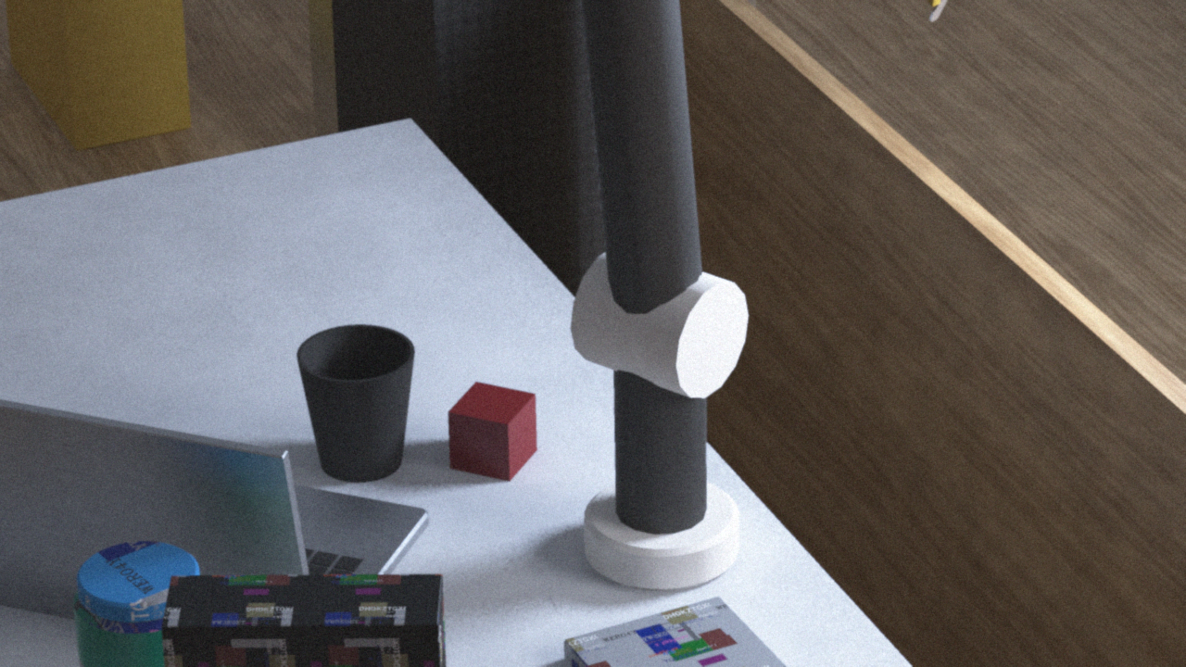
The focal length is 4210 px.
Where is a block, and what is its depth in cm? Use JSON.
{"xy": [492, 431], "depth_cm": 311.0}
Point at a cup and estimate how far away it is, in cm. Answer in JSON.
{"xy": [358, 398], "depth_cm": 308.0}
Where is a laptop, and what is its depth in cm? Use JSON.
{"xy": [172, 500], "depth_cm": 285.2}
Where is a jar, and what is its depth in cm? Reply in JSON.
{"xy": [126, 603], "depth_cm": 274.4}
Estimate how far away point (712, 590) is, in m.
2.989
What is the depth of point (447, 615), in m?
2.967
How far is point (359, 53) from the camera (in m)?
3.955
